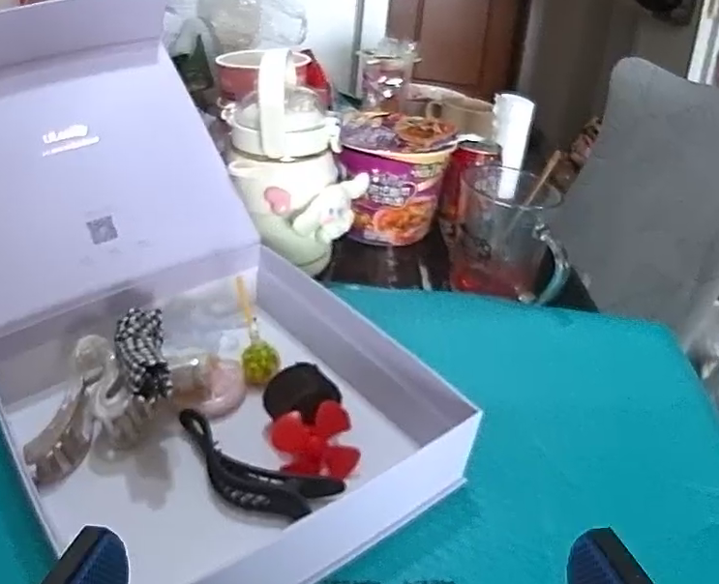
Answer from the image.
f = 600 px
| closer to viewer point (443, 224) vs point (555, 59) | Point (443, 224). |
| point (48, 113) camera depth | 40 cm. |
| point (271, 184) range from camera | 45 cm. |
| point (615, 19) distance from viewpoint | 254 cm. |
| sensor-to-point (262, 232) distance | 47 cm. |
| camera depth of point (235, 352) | 42 cm. |
